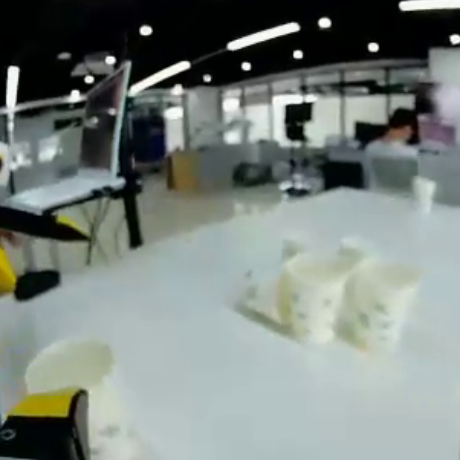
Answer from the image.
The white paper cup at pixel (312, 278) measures 0.065 m across.
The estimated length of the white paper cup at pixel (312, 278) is 0.094 m.
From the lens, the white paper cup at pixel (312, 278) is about 0.321 m away.
